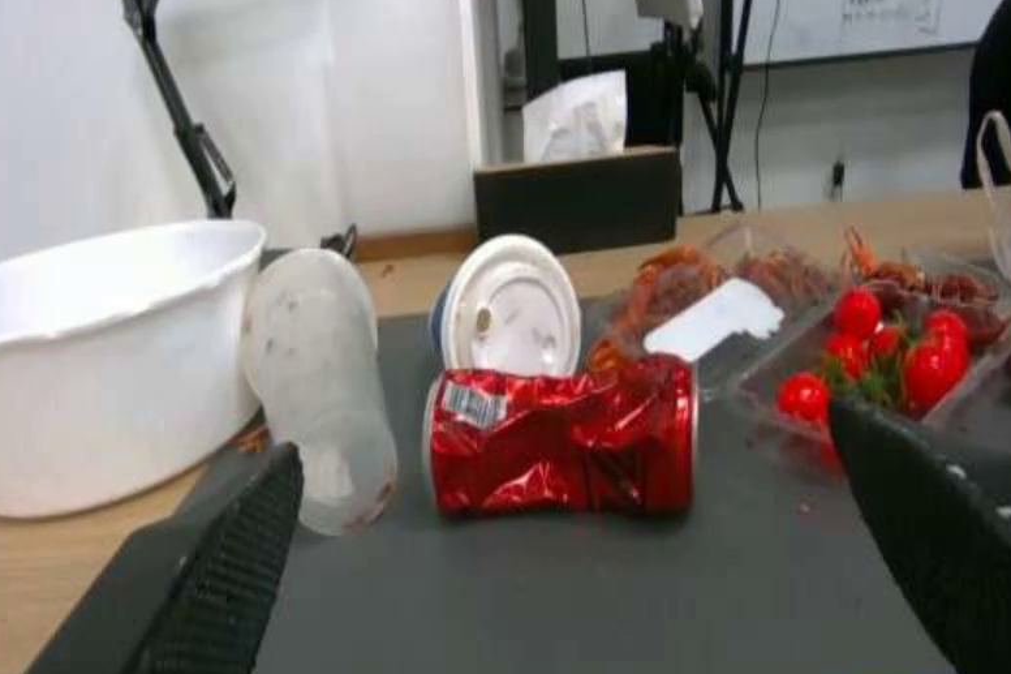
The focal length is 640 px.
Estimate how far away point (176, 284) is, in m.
0.53
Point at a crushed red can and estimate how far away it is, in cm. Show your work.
Pixel: (597, 442)
Edges: (423, 436), (696, 434)
Size in pixels = √((696 − 423)² + (436 − 434)²) = 273 px
True size ≈ 13.0 cm
Distance from the camera = focal length × true size / size in pixels = 640 × 13.0 / 273 = 30.5 cm
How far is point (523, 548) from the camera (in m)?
0.31
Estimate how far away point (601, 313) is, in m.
0.55
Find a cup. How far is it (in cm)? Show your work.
Pixel: (310, 322)
Edges: (261, 401), (381, 382)
Size in pixels = √((381 − 261)² + (401 − 382)²) = 121 px
True size ≈ 7.0 cm
Distance from the camera = focal length × true size / size in pixels = 640 × 7.0 / 121 = 37.0 cm
